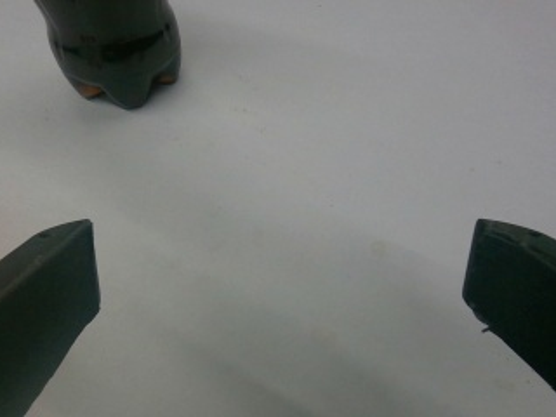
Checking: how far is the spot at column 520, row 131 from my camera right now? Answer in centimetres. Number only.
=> 19.5
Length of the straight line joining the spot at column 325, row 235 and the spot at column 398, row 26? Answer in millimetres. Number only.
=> 168
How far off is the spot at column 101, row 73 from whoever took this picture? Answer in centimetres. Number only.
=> 16.7
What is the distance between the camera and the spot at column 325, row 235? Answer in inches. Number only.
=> 6.0
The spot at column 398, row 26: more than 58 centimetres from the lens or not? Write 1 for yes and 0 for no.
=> 0
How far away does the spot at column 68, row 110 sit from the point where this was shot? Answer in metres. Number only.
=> 0.189
